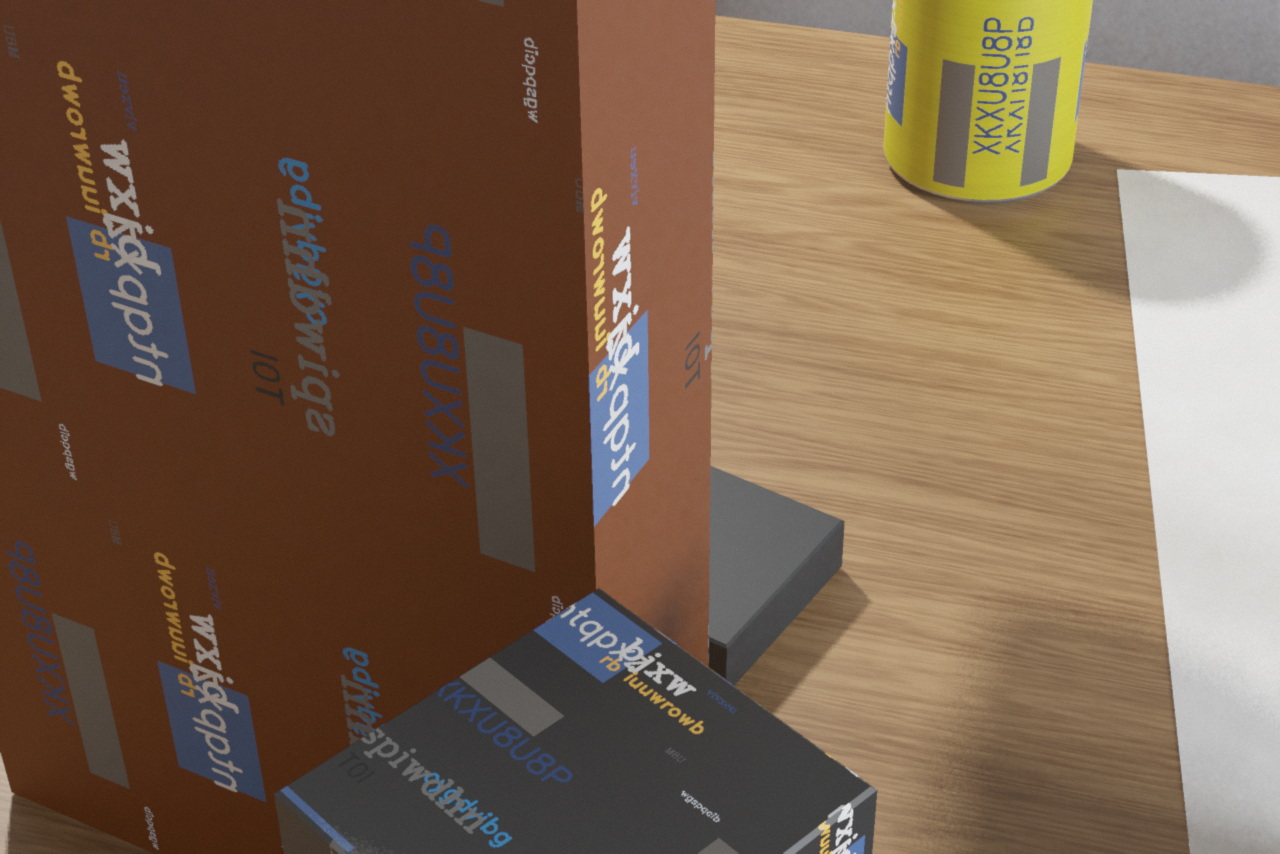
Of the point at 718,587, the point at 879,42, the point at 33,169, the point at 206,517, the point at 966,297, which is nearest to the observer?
the point at 33,169

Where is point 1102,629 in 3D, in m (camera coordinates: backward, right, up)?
(-0.662, 0.139, -0.061)

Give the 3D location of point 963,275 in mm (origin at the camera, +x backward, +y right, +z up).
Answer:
(-810, 119, 56)

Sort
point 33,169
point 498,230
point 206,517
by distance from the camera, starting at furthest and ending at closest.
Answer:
point 206,517
point 33,169
point 498,230

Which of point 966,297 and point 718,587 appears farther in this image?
point 966,297

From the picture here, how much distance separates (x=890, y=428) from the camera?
73.9 centimetres

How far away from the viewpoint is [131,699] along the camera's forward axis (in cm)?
55.7

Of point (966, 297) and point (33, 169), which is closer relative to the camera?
point (33, 169)

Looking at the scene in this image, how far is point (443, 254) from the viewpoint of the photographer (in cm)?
41.5

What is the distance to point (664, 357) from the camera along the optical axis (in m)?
0.45

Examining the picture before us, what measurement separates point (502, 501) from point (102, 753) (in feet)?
0.62

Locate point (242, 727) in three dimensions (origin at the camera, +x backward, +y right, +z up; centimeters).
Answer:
(-54.0, -9.8, -7.4)

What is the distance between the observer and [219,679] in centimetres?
53.3

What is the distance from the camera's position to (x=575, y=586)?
0.45 meters

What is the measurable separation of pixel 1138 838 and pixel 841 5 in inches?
26.04

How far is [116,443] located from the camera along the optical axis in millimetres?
498

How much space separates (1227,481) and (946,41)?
0.654 feet

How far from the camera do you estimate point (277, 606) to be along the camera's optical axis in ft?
1.66

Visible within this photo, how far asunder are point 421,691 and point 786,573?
182mm

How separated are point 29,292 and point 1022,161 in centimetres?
45.3

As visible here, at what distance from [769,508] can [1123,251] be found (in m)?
0.22

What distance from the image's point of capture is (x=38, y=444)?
1.682 feet

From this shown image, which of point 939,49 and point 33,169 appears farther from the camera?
point 939,49
